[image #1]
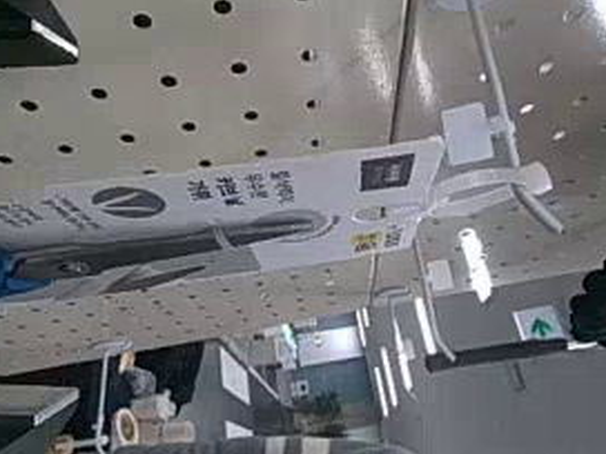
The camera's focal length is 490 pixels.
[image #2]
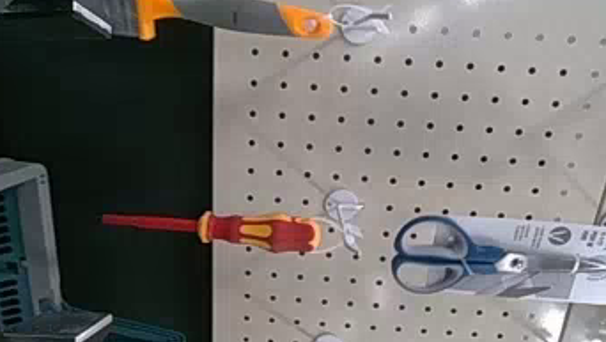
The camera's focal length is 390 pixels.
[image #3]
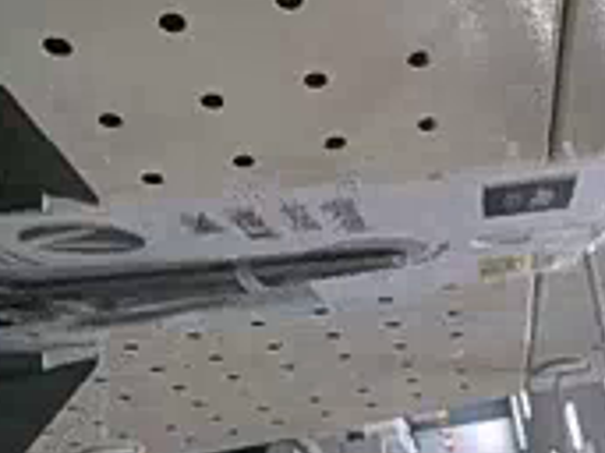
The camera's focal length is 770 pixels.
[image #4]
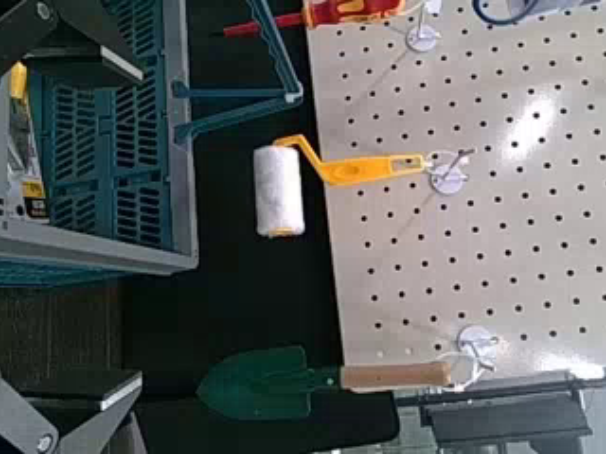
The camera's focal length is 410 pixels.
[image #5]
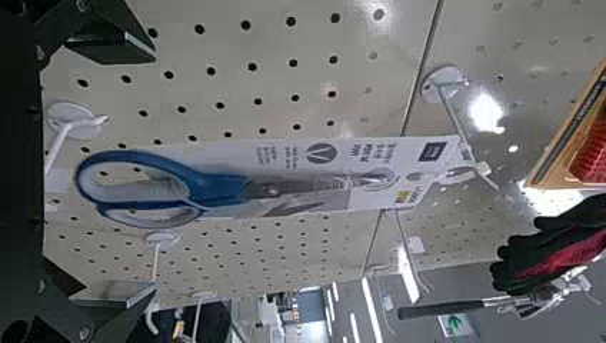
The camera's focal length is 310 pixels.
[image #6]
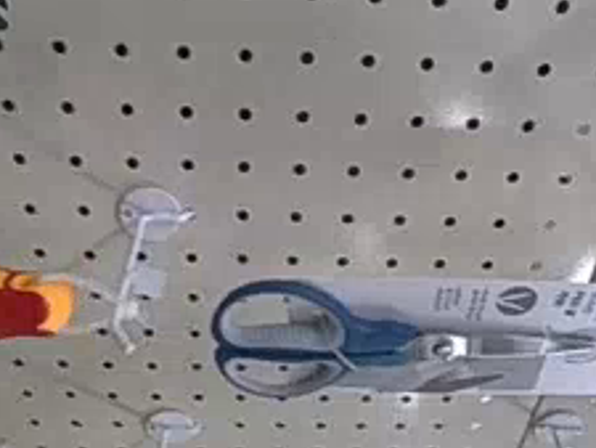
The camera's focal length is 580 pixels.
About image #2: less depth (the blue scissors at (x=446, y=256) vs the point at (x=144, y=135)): The blue scissors at (x=446, y=256).
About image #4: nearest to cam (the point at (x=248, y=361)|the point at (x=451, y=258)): The point at (x=248, y=361).
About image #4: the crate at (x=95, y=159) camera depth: 40.6 cm.
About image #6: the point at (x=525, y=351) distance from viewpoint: 25.5 cm.
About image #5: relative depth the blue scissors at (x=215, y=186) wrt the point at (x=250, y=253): -25.5 cm.
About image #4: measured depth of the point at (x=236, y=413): 35.6 cm.
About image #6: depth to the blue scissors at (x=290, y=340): 24.2 cm.
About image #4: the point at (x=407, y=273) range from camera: 42.9 cm.
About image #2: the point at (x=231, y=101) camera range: 37.8 cm.
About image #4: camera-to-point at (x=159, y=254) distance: 30.9 cm.
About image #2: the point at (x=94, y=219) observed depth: 42.4 cm.
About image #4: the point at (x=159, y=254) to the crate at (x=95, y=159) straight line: 15.8 cm.
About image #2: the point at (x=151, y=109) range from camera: 39.5 cm.
